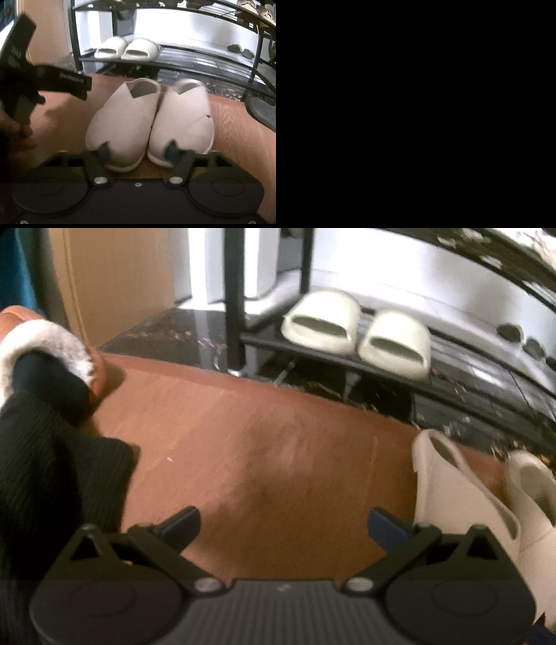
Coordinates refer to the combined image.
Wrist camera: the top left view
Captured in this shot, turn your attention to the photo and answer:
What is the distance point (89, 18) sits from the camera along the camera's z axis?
23.68 inches

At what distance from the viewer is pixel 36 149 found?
0.580ft

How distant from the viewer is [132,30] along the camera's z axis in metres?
1.46

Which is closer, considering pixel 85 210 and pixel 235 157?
pixel 85 210

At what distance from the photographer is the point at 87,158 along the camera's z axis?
7.6 cm

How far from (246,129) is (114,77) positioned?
387mm

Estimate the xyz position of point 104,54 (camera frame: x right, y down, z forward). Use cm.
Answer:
(-12.0, -20.4, 40.8)

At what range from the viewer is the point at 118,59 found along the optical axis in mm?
360

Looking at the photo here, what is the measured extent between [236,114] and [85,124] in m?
0.34

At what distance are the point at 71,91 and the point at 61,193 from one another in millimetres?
133

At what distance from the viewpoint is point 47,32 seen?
480 mm

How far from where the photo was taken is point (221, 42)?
1176 millimetres

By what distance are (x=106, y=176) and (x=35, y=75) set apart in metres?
0.12

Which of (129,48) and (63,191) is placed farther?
(129,48)

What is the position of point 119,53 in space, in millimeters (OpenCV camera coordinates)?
(-65, -203, 407)

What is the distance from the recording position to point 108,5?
33.4cm

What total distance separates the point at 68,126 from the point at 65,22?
762 mm

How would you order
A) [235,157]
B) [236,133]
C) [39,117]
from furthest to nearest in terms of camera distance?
[39,117] > [236,133] > [235,157]

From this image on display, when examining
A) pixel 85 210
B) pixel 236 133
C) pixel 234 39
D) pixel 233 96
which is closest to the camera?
pixel 85 210

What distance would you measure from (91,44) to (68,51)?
0.547 ft

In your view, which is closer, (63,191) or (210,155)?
(63,191)

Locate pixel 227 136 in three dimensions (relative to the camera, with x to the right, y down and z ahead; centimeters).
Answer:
(16.8, 4.6, 19.9)

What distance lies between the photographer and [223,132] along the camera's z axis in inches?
8.19
